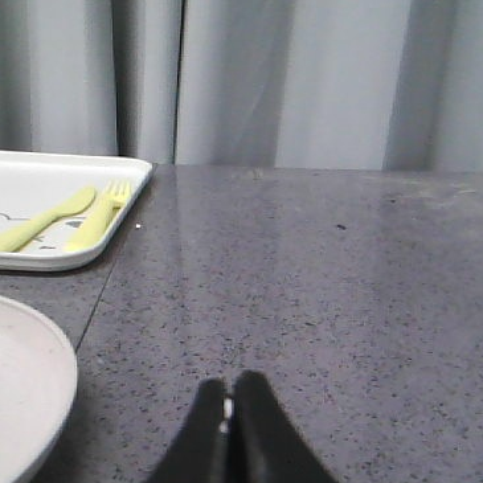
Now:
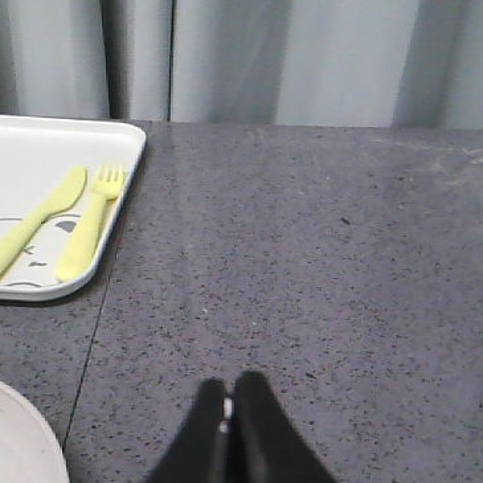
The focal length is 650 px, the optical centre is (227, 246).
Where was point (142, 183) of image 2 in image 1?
[148, 200]
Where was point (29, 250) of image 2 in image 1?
[40, 239]
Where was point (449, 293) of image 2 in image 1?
[442, 273]
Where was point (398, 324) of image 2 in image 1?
[394, 292]
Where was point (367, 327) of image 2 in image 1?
[364, 293]
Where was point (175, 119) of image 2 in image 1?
[179, 162]
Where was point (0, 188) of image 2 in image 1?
[14, 200]
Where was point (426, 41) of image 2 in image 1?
[410, 91]
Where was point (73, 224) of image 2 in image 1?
[82, 222]
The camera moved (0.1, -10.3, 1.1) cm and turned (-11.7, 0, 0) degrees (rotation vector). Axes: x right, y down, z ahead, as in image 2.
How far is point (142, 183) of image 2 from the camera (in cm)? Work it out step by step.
Match in image 1: (148, 200)
Lens distortion: small
Without the rotation = (148, 200) rotated by (11.7, 0, 0) degrees = (145, 63)
Shift in y = 63 − 183 = -120 px
Pixels from centre = 63 − 246 = -183 px
Depth = (focal length × move down − pixels from centre × move ahead) / shift = (650 × (-10.3) − (-183) × 1.1) / (-120) = (-6695 − (-201.3)) / (-120) = -6493.7 / (-120) = 54.1 cm
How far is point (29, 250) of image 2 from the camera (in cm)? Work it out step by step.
Match in image 1: (40, 239)
Lens distortion: small
Without the rotation = (40, 239) rotated by (11.7, 0, 0) degrees = (36, 104)
Shift in y = 104 − 250 = -146 px
Pixels from centre = 104 − 246 = -142 px
Depth = (focal length × move down − pixels from centre × move ahead) / shift = (650 × (-10.3) − (-142) × 1.1) / (-146) = (-6695 − (-156.2)) / (-146) = -6538.8 / (-146) = 44.8 cm
